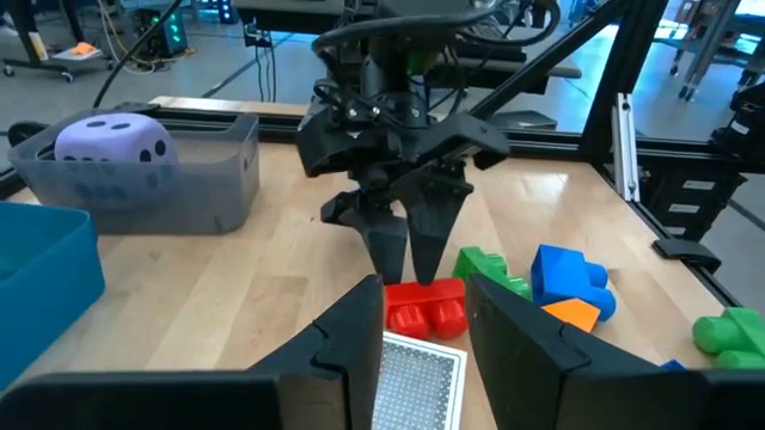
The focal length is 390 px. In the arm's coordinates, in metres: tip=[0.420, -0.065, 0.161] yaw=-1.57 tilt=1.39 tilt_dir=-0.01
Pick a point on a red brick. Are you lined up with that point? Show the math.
Red brick: pixel (426, 307)
Going straight down, the gripper lands: below the image
Gap right in the image ≈ 0.028 m
Gap up in the image ≈ 0.129 m
Image right, in the arm's axes = (cos(yaw), sin(yaw)) = (cos(-1.57), sin(-1.57)) = (0.001, -1.000)
Image up, in the arm's axes = (-sin(yaw), cos(yaw)) = (1.000, 0.001)
Move = gap right * image right + gap up * image up = 0.028 * (0.001, -1.000) + 0.129 * (1.000, 0.001) = (0.129, -0.028) m
Goal = tip + move = (0.420, -0.065) + (0.129, -0.028) = (0.549, -0.093) m
Distance to move = sqrt(0.129^2 + (-0.028)^2) = 0.132 m
Lined up (within 0.02 m)? 0.132 >= 0.02, so no
